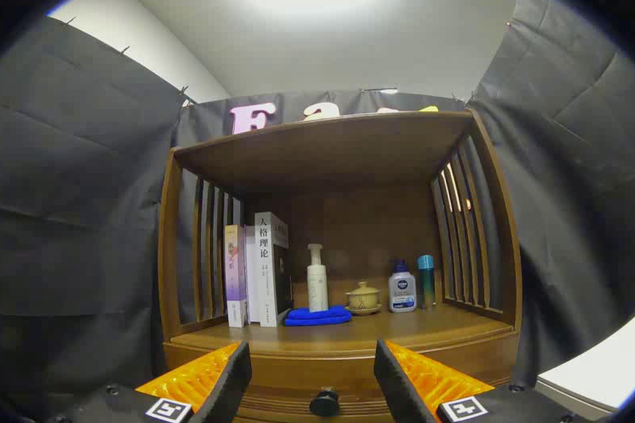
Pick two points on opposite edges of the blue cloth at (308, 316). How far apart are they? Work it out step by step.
Physical size ~ 12.9 cm
Edge pixels: (286, 318), (350, 313)
Size in pixels = sqrt((350 - 286)**2 + (318 - 313)**2) = 64 px
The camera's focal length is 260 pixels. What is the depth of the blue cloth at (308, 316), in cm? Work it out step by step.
Distance = focal length * physical size / size in pixels = 260 * 12.9 / 64 = 52.4 cm
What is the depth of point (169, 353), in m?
0.35
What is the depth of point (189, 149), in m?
0.41
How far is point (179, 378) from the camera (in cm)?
9.0
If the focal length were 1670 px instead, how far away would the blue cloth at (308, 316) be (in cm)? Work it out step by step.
Distance = focal length * physical size / size in pixels = 1670 * 12.9 / 64 = 336.6 cm
